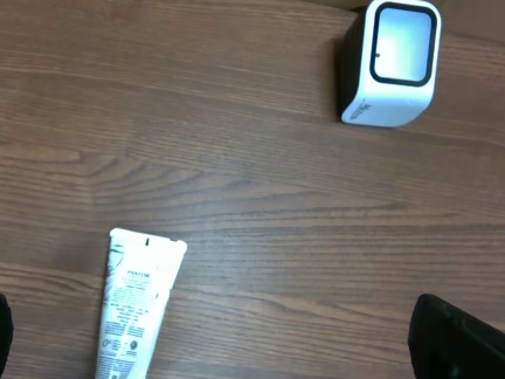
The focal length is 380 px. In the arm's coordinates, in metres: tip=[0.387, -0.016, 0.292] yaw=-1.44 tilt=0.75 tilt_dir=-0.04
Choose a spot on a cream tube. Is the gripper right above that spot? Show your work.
Cream tube: at (145, 257)
Spot straight below the gripper: (156, 295)
Gap right in the picture ≈ -0.012 m
Gap up in the picture ≈ 0.035 m
Picture right, in the arm's axes = (cos(yaw), sin(yaw)) = (cos(-1.44), sin(-1.44)) = (0.130, -0.991)
Picture up, in the arm's axes = (-sin(yaw), cos(yaw)) = (0.991, 0.130)
Move = gap right × picture right + gap up × picture up = -0.012 × (0.130, -0.991) + 0.035 × (0.991, 0.130) = (0.033, 0.016) m
New position = tip + move = (0.387, -0.016) + (0.033, 0.016) = (0.420, 0.000) m
Length of the move = √(0.033² + 0.016²) = 0.037 m
Lined up (within 0.02 m)? 0.037 ≥ 0.02, so no
